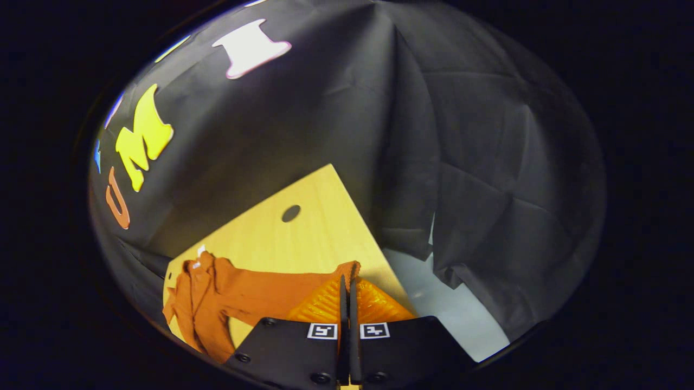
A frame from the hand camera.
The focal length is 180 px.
Order the spot at pixel 482,123 and the spot at pixel 248,85 by distance to the camera: which is closest?

spot at pixel 248,85

Which one's nearer, the spot at pixel 475,273 or the spot at pixel 277,205?

spot at pixel 277,205

Is the camera more than 24 inches away from the spot at pixel 346,215? Write 1 for yes and 0 for no.

0

how far away is the spot at pixel 475,273 from the spot at pixel 454,229
Use inches.

9.9

Compared with the spot at pixel 244,102, is the spot at pixel 454,229 farther from the camera? Write 1 for yes and 0 for no.

1

Between the spot at pixel 244,102 and the spot at pixel 248,85, what's the distance (inches)?

2.1

If I drew a straight line from the spot at pixel 346,215 to the spot at pixel 277,205, how long would it be (inches)?

8.6

